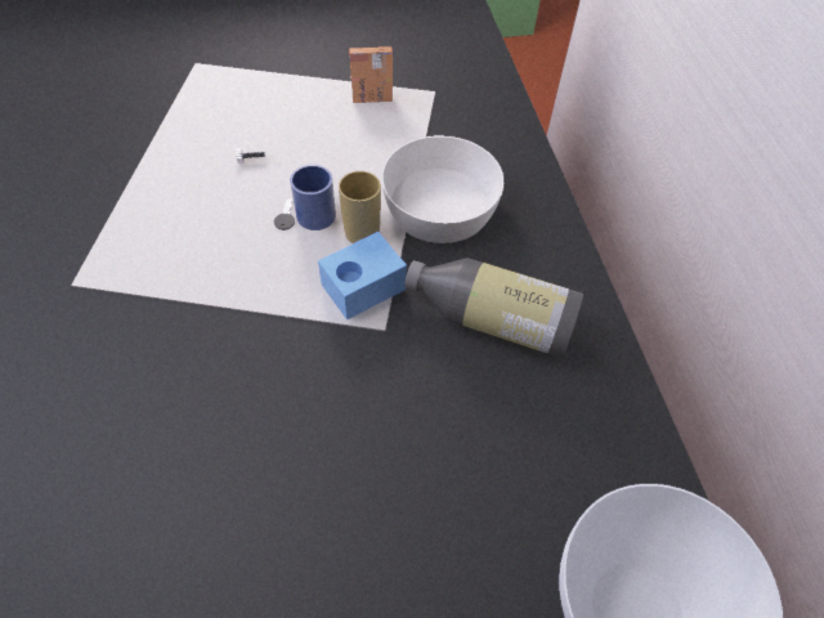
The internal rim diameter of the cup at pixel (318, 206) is 4.3 centimetres.
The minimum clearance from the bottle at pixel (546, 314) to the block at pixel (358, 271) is 0.5 centimetres.
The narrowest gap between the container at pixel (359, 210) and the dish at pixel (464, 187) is 1.1 centimetres.
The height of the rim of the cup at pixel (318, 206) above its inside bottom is 5.4 centimetres.
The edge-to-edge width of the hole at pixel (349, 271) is 2.8 centimetres.
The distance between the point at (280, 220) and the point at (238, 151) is 11.9 centimetres.
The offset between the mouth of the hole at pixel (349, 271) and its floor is 1.8 centimetres.
